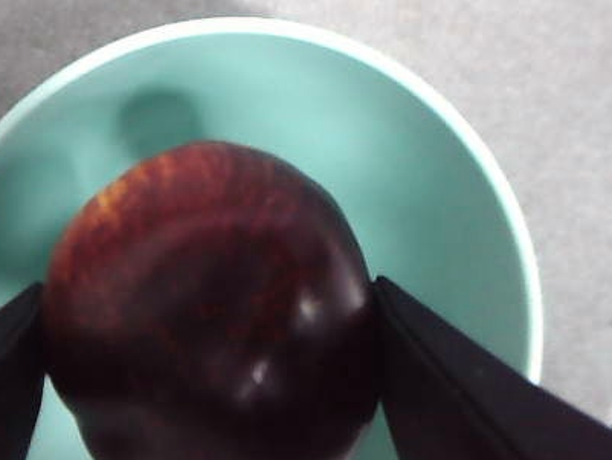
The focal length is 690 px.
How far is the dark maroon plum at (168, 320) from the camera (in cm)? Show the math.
Physical size ≈ 5.1 cm
Endpoints: (45, 320), (373, 320)
Size in pixels = 373 - 45 = 328 px
Depth = focal length × physical size / size in pixels = 690 × 5.1 / 328 = 10.7 cm
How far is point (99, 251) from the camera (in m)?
0.106
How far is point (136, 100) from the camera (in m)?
0.155
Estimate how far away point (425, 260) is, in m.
0.160
